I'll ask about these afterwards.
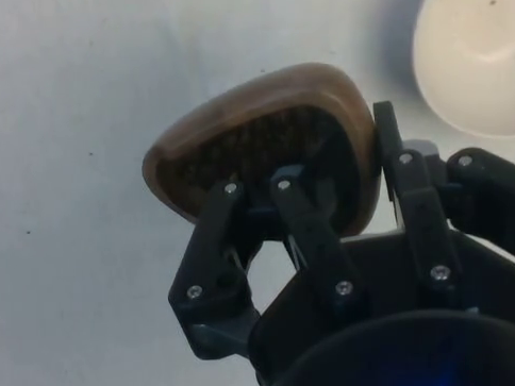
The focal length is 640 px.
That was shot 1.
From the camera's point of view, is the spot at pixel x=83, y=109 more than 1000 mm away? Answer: No.
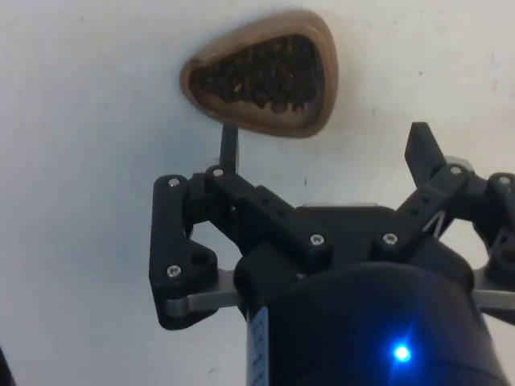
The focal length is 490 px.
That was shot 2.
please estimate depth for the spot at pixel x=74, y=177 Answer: Approx. 377 mm.
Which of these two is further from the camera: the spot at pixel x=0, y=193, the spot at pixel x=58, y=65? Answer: The spot at pixel x=0, y=193.
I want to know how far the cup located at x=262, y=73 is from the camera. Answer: Approx. 307 mm.
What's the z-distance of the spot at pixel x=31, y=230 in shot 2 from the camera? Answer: Approx. 415 mm.
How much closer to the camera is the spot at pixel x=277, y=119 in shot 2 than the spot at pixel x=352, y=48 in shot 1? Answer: 79 mm.
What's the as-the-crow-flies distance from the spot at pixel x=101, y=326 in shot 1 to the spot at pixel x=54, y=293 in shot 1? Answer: Approx. 46 mm.
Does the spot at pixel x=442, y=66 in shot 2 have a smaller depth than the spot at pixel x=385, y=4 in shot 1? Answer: Yes.
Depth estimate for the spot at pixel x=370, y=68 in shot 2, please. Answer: Approx. 304 mm.
